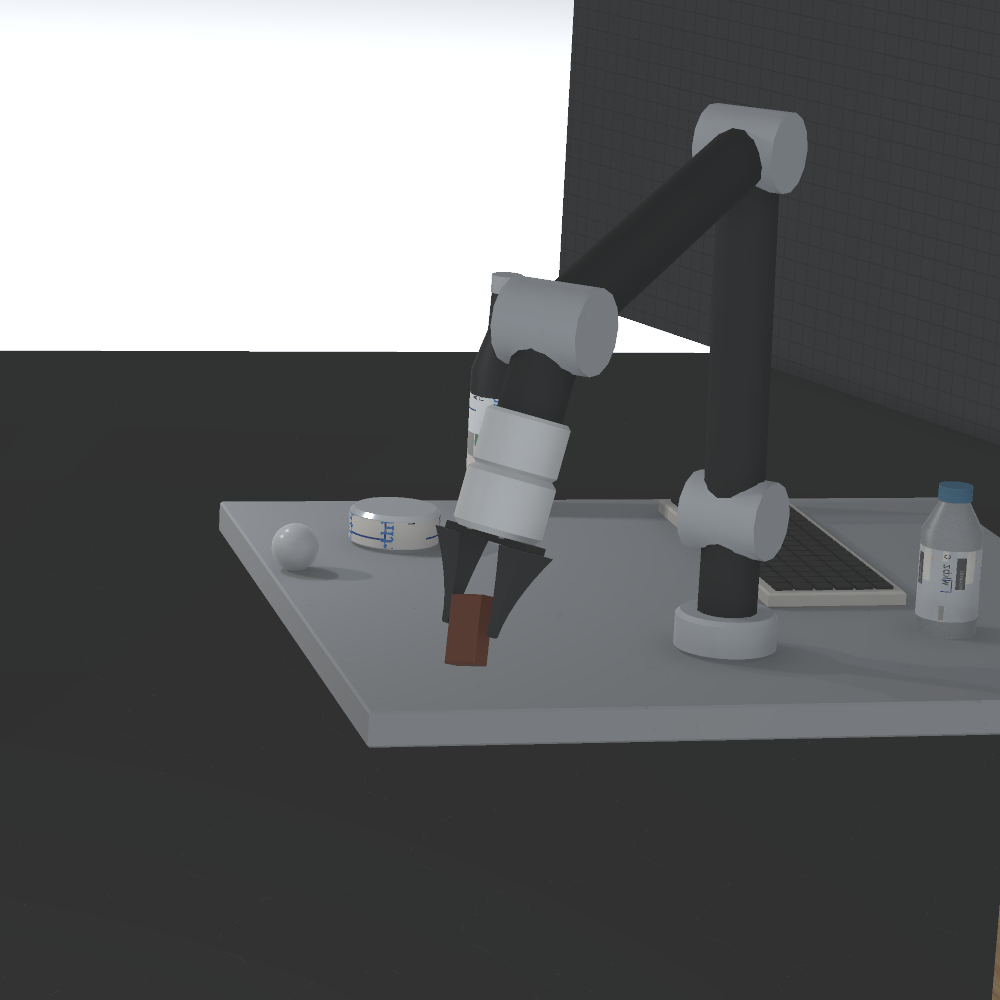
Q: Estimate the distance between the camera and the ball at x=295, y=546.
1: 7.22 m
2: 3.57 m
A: 2
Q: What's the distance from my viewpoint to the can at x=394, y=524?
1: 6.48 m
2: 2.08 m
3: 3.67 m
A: 3
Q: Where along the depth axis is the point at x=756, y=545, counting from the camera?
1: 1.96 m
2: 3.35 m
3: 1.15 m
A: 2
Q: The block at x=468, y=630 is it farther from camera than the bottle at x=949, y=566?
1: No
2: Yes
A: 1
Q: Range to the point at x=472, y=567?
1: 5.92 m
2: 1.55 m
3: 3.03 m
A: 3
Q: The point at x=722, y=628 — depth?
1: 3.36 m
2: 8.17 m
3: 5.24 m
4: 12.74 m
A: 1
